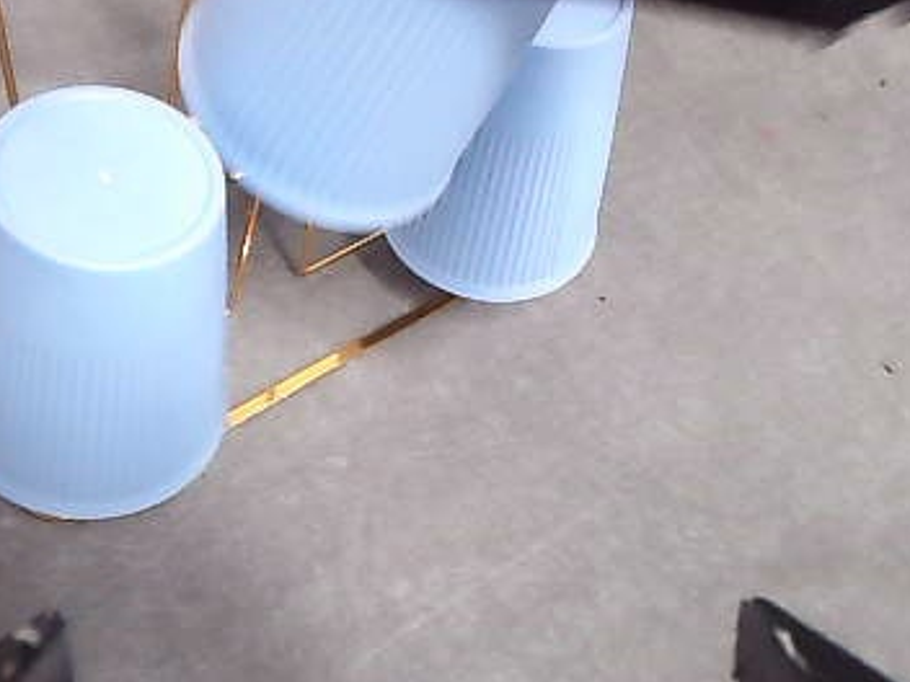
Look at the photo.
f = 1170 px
Does the end effector have to travel left to line up with the blue cup at (x=86, y=383)? Answer yes or no. -> Yes.
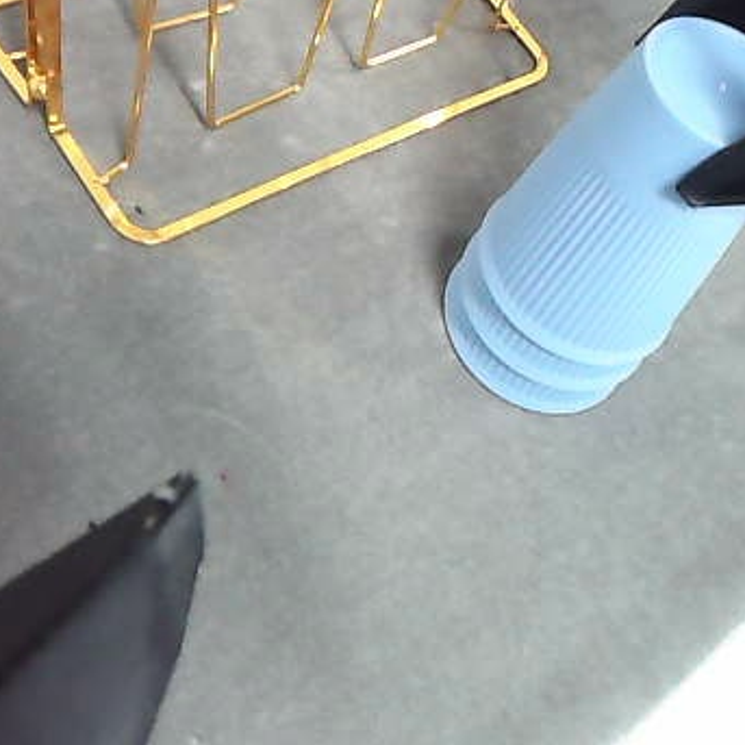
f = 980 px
Does the end effector have to travel left to line up with the blue cup? Answer yes or no. -> No.
